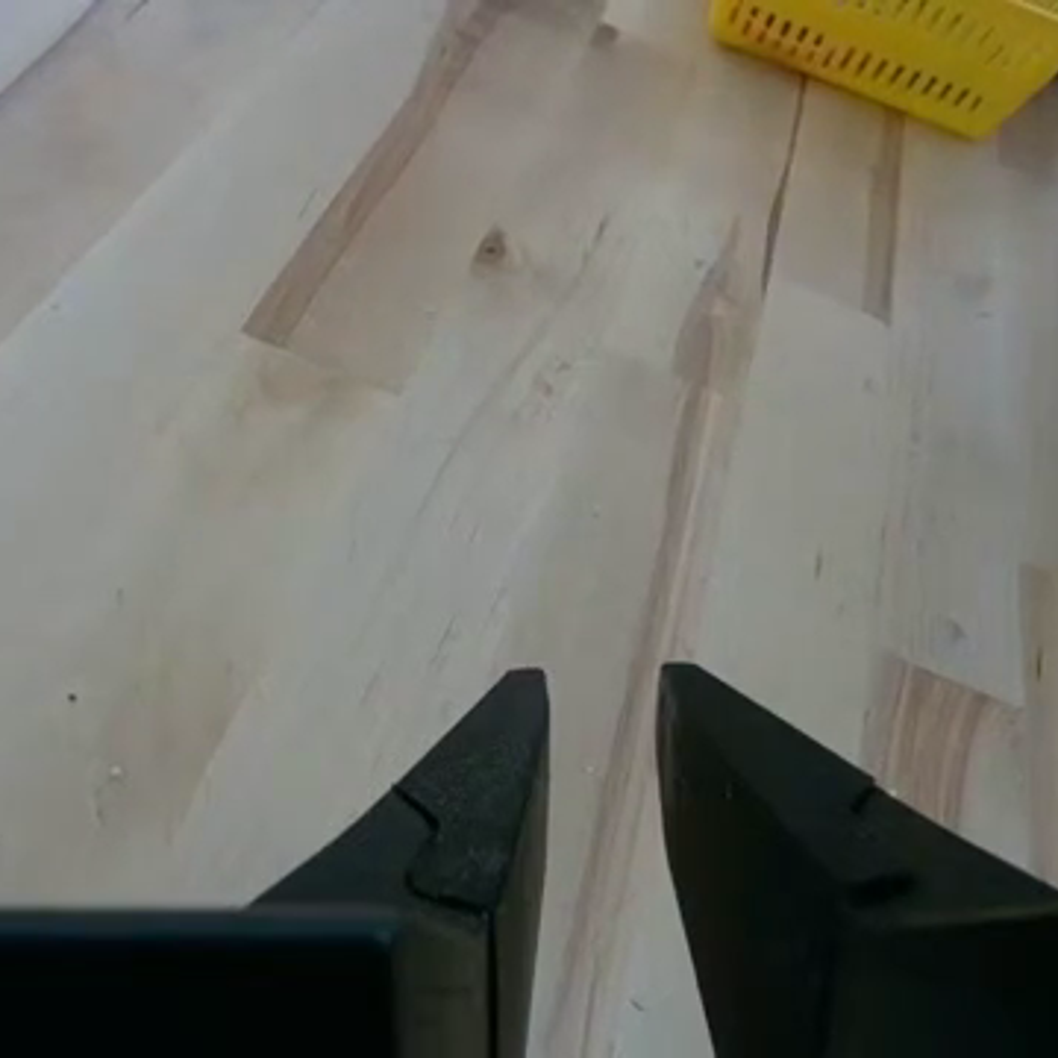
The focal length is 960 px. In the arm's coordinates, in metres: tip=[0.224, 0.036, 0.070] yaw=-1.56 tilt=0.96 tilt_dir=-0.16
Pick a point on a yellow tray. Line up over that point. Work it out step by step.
Yellow tray: pixel (941, 57)
Spot straight below the gripper: (460, 887)
Gap right in the image ≈ 0.175 m
Gap up in the image ≈ 0.320 m
Image right, in the arm's axes = (cos(yaw), sin(yaw)) = (cos(-1.56), sin(-1.56)) = (0.011, -1.000)
Image up, in the arm's axes = (-sin(yaw), cos(yaw)) = (1.000, 0.011)
Move = gap right · image right + gap up · image up = 0.175 · (0.011, -1.000) + 0.320 · (1.000, 0.011) = (0.322, -0.171) m
Target = tip + move = (0.224, 0.036) + (0.322, -0.171) = (0.546, -0.135) m
Length of the move = √(0.322² + (-0.171)²) = 0.365 m
Lined up already (within 0.02 m)? 0.365 ≥ 0.02, so no
